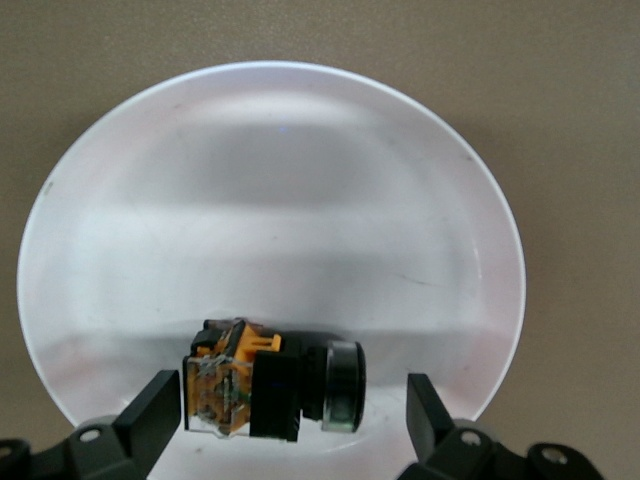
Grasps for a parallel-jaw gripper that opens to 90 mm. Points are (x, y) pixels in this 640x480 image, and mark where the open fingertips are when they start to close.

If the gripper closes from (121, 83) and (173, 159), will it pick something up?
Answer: Yes

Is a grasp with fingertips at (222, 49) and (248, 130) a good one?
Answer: Yes

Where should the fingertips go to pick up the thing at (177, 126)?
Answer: [[280, 32], [281, 138]]

